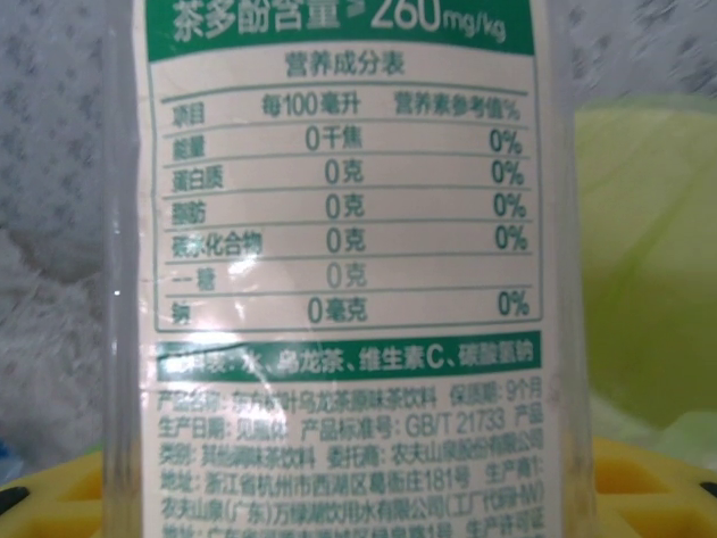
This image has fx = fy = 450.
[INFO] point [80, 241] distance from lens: 72 cm.
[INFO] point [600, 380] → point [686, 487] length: 45 cm.
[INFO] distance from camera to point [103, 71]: 49 cm.
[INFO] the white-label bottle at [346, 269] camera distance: 6 cm.
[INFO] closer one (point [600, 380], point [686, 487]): Point [686, 487].
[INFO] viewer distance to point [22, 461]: 48 cm.
